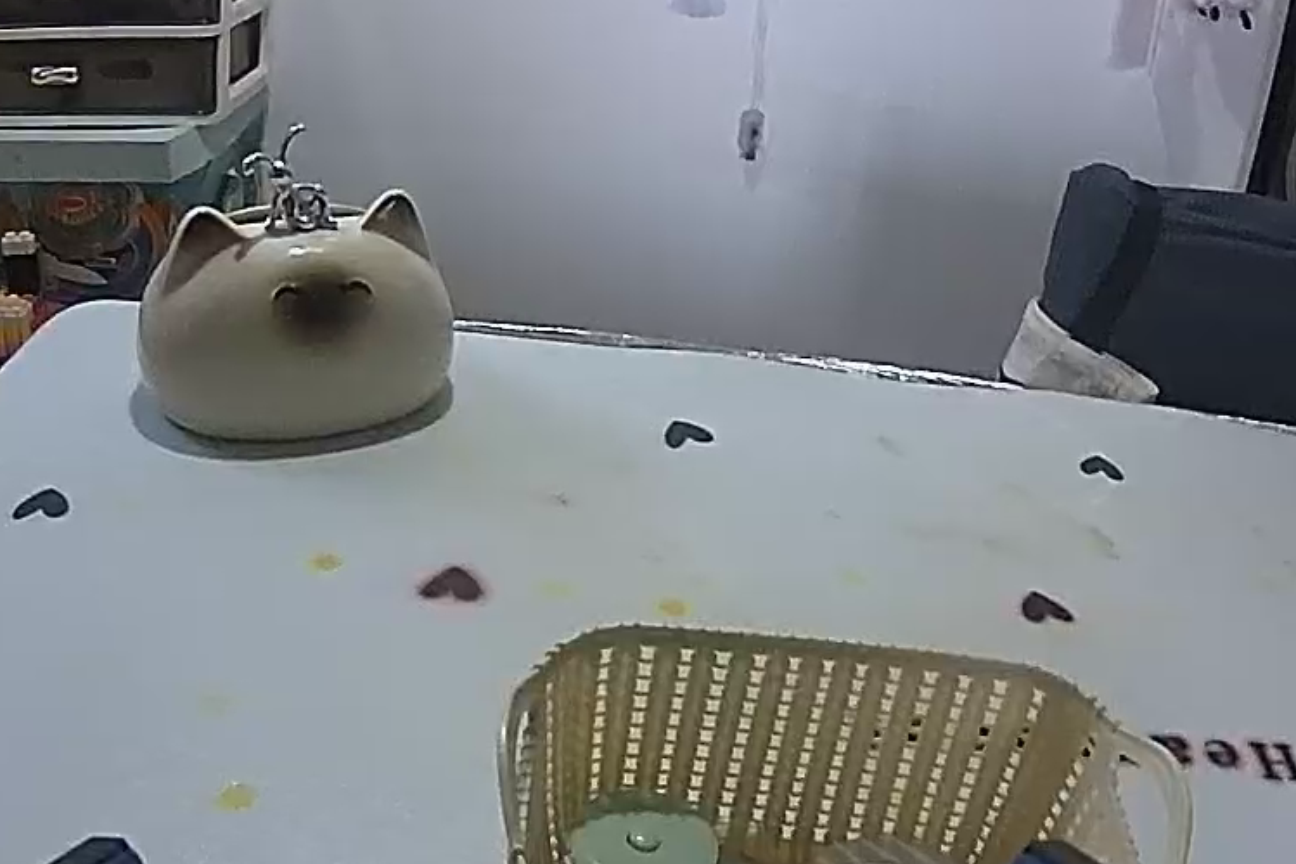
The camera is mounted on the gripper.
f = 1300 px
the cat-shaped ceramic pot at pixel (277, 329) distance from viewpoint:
66.7 cm.
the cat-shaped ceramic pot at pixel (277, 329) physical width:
17.2 cm.
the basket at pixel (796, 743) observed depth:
44.9 cm.
